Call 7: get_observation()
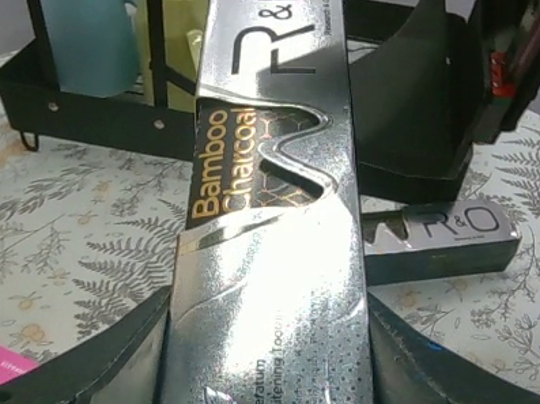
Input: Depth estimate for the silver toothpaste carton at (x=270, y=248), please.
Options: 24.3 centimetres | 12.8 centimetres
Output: 12.8 centimetres
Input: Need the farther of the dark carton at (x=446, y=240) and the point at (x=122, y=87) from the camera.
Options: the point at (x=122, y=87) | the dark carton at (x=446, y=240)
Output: the point at (x=122, y=87)
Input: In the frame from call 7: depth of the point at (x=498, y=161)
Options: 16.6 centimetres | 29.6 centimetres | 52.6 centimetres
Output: 52.6 centimetres
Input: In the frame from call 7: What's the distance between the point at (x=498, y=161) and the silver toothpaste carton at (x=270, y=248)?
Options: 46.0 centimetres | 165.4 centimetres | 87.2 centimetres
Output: 46.0 centimetres
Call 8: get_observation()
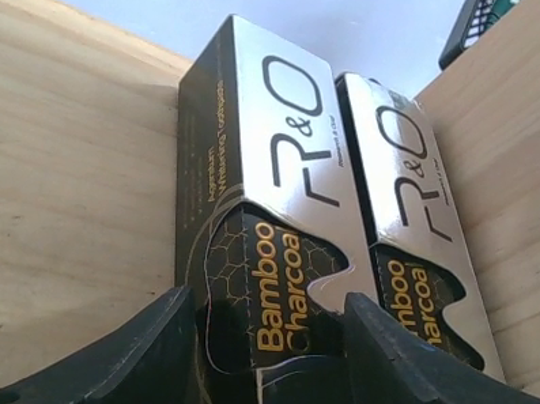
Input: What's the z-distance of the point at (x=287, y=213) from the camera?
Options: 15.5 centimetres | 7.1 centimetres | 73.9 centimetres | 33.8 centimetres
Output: 15.5 centimetres
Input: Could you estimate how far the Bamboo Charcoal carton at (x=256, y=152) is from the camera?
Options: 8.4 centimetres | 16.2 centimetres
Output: 16.2 centimetres
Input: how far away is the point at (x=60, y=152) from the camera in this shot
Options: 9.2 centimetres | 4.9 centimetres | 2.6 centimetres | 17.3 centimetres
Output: 17.3 centimetres
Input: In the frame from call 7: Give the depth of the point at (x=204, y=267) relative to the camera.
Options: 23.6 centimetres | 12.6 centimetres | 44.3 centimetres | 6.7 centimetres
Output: 12.6 centimetres
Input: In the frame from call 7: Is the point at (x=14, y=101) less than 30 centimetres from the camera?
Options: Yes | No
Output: No
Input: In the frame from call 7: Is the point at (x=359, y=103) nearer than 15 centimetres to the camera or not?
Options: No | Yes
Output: No
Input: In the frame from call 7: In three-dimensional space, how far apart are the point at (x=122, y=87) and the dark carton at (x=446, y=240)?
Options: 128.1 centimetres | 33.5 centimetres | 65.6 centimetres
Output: 33.5 centimetres
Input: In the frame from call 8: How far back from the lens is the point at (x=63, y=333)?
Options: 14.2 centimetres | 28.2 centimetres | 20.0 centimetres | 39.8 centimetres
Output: 14.2 centimetres
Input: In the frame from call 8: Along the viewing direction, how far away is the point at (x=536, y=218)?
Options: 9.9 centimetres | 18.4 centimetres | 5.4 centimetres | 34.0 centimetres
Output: 18.4 centimetres
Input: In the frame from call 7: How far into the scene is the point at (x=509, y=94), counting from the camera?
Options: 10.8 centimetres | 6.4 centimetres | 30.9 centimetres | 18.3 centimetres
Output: 18.3 centimetres
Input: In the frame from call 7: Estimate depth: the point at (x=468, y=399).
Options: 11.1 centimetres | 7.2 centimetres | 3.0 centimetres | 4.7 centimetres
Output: 7.2 centimetres
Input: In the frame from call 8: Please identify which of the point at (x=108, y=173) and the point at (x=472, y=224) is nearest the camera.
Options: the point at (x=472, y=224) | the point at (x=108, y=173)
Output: the point at (x=108, y=173)
